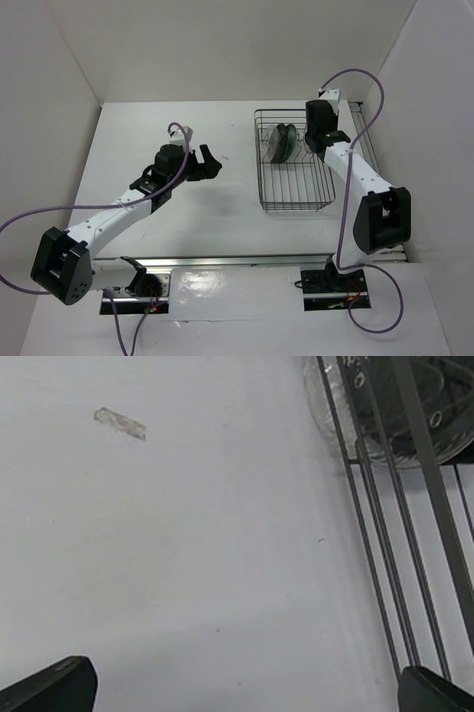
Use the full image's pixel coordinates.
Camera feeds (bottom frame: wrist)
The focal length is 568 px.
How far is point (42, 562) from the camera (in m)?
0.291
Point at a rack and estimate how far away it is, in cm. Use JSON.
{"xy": [466, 580], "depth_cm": 28.1}
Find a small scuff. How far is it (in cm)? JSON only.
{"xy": [120, 422], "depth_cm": 32.3}
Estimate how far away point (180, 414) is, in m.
0.343
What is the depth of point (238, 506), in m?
0.351
